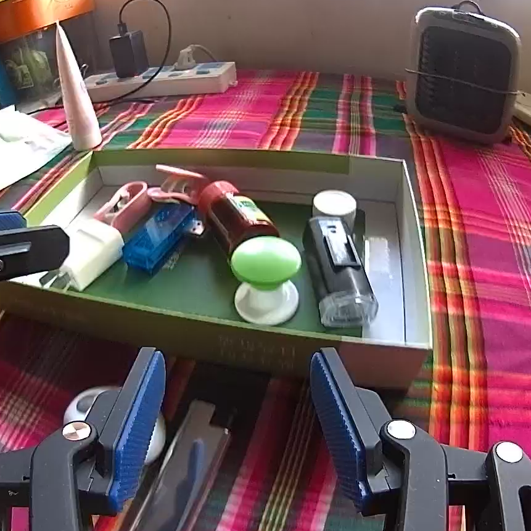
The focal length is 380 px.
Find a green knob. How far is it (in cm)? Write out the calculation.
Location: (266, 263)
Edge pixels: (230, 263), (300, 263)
Size in pixels = 300 − 230 = 70 px
Physical size ≈ 3.3 cm
Distance = focal length × physical size ÷ size in pixels = 380 × 3.3 ÷ 70 = 17.9 cm
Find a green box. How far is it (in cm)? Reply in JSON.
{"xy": [389, 349], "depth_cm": 13.5}
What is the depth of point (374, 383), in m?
0.154
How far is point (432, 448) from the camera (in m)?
0.068
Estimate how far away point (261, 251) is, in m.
0.182
